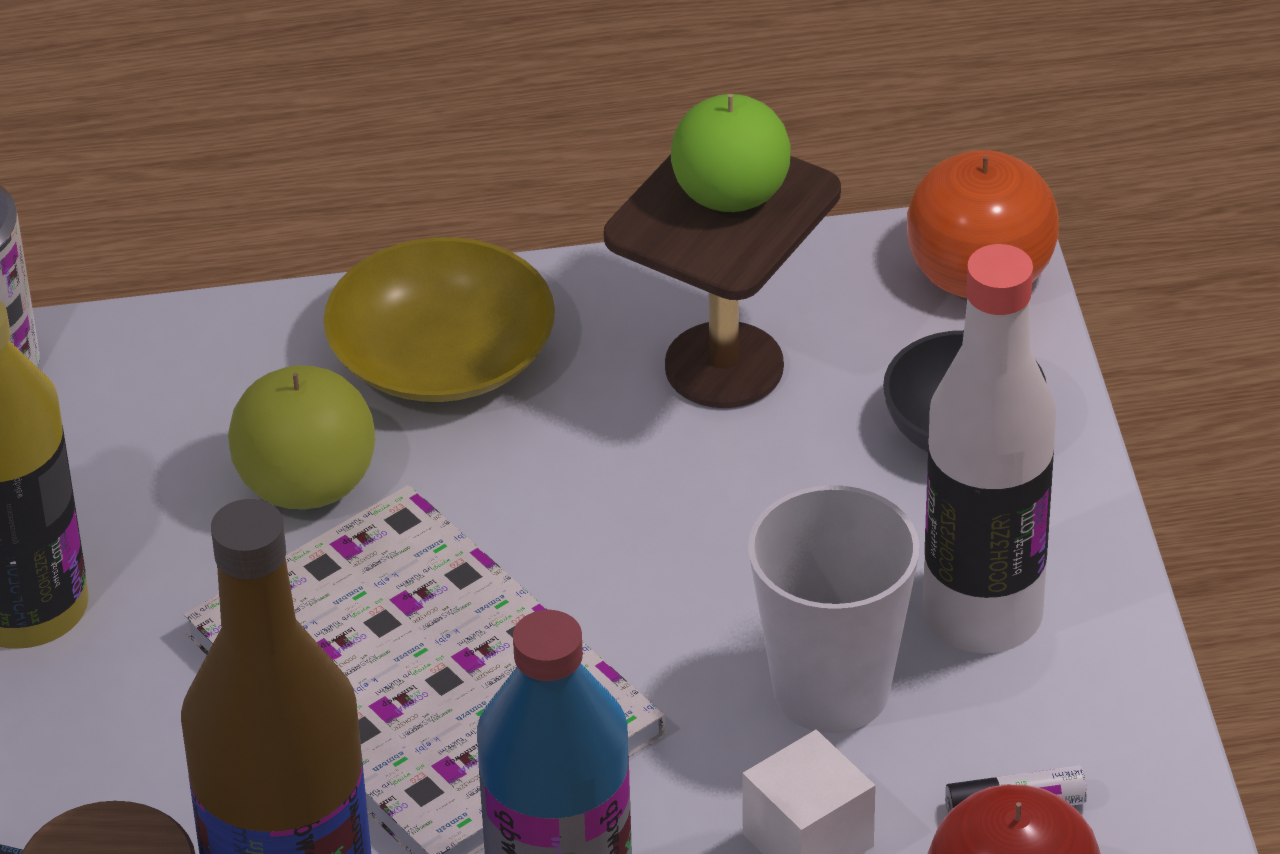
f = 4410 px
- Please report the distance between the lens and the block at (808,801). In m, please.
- 2.05 meters, roughly.
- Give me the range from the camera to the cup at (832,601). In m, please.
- Its depth is about 2.16 meters.
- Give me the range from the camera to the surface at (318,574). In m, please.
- 2.20 meters or so.
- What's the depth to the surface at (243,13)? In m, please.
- Depth: 3.56 meters.
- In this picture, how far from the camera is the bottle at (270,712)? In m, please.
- The depth is 1.87 meters.
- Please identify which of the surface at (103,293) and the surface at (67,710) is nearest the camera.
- That's the surface at (67,710).
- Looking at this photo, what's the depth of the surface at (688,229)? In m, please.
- The depth is 2.23 meters.
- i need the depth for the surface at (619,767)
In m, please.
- Roughly 1.95 meters from the viewpoint.
